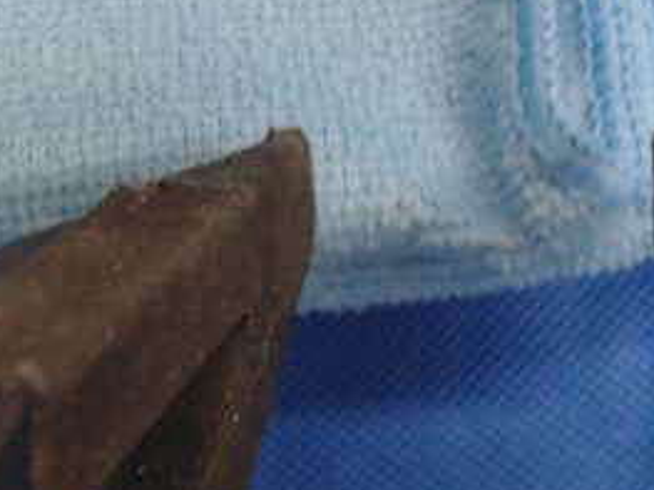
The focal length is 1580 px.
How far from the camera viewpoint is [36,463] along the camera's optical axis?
0.094 m

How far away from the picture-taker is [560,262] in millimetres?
173

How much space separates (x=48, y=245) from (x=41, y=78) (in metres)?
0.057

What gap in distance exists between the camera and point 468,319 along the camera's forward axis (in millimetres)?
186

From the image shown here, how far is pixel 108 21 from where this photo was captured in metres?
0.177

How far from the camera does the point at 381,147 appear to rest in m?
0.171

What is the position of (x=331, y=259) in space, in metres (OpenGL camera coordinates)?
(0.001, -0.002, -0.173)

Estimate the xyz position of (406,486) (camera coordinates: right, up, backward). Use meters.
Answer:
(0.009, -0.028, -0.185)

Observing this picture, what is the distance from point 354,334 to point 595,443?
0.031 metres

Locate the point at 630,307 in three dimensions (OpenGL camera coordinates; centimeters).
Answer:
(3.5, -0.7, -18.3)

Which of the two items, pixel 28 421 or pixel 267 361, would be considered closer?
pixel 28 421

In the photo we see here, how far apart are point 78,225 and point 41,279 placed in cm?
1.5

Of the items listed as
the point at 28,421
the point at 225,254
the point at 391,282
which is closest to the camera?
the point at 28,421

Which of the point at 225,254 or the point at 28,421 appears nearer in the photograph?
the point at 28,421

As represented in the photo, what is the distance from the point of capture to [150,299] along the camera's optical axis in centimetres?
11.3

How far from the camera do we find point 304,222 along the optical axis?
0.531 ft

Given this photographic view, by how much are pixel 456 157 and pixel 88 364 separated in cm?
7.8

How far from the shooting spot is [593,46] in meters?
0.166

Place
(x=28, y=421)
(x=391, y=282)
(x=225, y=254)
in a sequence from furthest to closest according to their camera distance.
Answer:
(x=391, y=282)
(x=225, y=254)
(x=28, y=421)

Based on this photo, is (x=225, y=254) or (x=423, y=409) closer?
(x=225, y=254)

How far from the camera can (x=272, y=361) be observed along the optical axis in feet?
0.501
